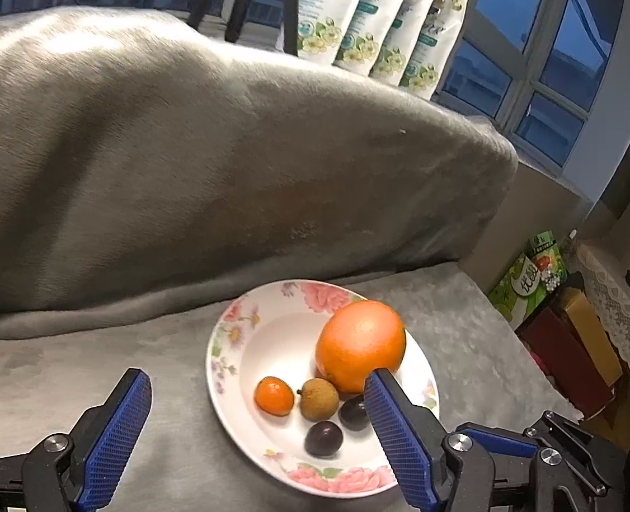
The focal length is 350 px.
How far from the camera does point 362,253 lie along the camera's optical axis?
1.146 ft

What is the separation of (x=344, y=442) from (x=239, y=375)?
89 mm

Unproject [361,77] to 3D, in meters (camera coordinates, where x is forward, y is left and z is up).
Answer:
(0.253, -0.043, 0.145)

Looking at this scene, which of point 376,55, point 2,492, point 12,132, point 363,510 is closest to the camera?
point 2,492

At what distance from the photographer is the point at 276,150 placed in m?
0.210

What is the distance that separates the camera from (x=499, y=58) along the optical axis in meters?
1.321

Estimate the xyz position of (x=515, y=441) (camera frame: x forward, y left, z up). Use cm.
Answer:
(14.7, -11.7, -9.7)

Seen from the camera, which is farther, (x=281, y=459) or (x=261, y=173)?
(x=261, y=173)

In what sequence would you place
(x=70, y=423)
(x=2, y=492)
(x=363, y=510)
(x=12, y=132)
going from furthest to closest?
1. (x=363, y=510)
2. (x=70, y=423)
3. (x=12, y=132)
4. (x=2, y=492)

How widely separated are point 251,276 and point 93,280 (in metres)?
0.134

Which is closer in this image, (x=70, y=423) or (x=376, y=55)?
(x=70, y=423)

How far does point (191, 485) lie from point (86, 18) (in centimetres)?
28.2

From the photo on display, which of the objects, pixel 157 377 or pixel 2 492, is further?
pixel 157 377

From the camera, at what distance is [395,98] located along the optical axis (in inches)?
9.93

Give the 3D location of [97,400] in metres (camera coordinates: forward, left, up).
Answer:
(0.173, 0.136, -0.092)

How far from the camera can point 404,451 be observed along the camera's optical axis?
3.19 inches

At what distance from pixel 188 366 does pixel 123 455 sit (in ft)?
0.495

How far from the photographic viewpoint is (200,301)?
0.878 ft

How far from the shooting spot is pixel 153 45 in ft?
0.469

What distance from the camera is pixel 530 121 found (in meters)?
1.610

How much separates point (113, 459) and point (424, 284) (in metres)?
0.387

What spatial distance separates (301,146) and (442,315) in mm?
257

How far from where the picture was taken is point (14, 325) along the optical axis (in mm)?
175
